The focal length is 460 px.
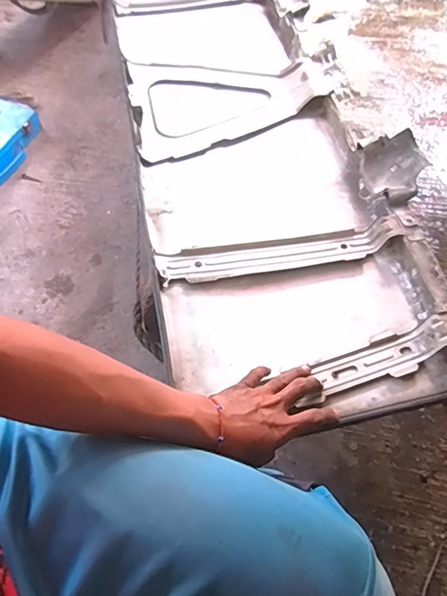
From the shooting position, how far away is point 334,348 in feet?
2.07

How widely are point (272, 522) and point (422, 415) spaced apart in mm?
497

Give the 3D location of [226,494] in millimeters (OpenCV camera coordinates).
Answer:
(3, 169, 387)

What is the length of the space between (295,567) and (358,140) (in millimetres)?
710

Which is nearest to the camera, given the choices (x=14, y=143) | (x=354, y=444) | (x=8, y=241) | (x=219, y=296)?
(x=219, y=296)

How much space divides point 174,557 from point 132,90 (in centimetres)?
83.8

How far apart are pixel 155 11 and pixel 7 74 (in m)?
0.45

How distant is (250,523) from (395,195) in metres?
0.57

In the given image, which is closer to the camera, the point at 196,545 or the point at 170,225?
the point at 196,545

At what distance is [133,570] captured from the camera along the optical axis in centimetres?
36.2

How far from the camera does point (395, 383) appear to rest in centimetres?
59.5

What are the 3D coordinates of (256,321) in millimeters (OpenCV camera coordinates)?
(47, 35, 657)

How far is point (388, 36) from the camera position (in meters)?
1.40

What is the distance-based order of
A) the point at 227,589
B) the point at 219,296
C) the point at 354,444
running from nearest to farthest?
the point at 227,589 → the point at 219,296 → the point at 354,444

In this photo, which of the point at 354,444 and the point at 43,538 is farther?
the point at 354,444

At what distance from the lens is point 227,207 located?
0.78 m

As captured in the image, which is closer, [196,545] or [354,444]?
[196,545]

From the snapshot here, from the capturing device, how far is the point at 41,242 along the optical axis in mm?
983

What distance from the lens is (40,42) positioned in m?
1.40

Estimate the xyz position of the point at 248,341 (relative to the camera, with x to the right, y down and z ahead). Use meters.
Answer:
(0.034, 0.061, 0.637)

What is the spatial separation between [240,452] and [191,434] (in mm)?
62

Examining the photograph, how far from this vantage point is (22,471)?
1.304 ft

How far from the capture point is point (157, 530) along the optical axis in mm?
364
